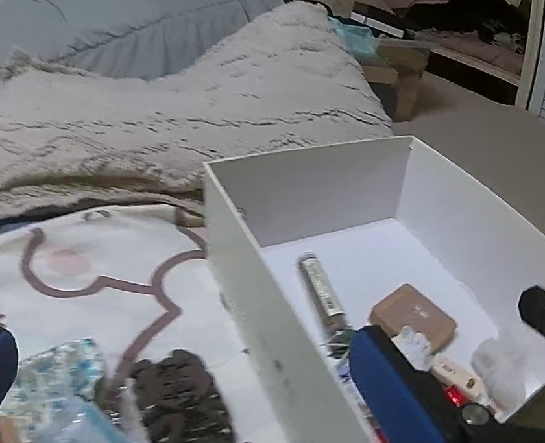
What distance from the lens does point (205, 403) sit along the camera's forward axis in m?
0.247

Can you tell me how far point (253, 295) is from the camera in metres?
0.286

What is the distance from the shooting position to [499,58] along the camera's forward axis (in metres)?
1.034

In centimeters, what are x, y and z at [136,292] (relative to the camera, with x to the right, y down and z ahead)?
(-12.8, 6.9, 36.1)

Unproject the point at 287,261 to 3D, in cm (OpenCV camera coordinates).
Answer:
(1.7, 4.2, 42.6)

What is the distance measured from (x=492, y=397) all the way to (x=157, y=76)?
78.0cm

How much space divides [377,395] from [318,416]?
0.128m

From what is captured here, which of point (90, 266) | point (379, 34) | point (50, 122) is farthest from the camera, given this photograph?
point (379, 34)

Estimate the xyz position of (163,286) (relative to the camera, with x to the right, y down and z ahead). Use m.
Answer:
(-0.104, 0.064, 0.374)

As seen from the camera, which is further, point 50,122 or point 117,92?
point 117,92

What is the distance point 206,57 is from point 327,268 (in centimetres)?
47.9

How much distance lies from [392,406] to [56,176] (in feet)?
1.458

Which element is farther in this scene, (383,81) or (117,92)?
(383,81)

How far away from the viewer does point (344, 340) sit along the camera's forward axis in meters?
0.323

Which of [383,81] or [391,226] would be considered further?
[383,81]

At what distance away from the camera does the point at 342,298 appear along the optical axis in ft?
1.274

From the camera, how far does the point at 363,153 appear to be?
428 mm

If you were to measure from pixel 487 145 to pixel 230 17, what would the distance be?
64.0cm

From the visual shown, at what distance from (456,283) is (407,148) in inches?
6.49

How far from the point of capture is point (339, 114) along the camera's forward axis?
0.492 m

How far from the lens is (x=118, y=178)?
435mm

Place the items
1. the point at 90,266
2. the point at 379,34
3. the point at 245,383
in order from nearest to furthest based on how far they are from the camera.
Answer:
the point at 245,383
the point at 90,266
the point at 379,34

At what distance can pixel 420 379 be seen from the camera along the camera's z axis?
8.8cm
